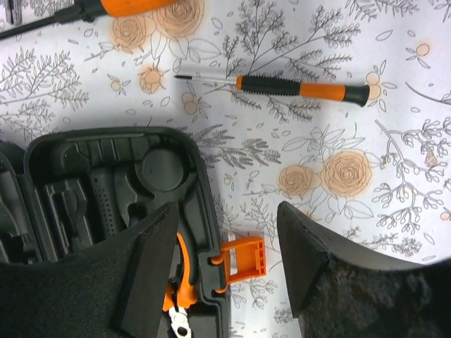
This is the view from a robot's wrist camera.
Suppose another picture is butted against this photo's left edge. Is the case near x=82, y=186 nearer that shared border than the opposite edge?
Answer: Yes.
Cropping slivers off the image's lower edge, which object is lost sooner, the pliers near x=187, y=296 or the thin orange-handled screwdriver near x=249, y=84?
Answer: The pliers.
